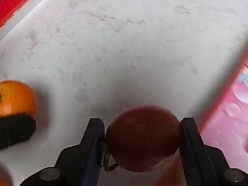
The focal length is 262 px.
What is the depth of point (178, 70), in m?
0.19
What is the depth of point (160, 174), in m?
0.15
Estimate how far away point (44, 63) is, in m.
0.21
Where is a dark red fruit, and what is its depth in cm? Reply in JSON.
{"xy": [143, 137], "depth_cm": 10.7}
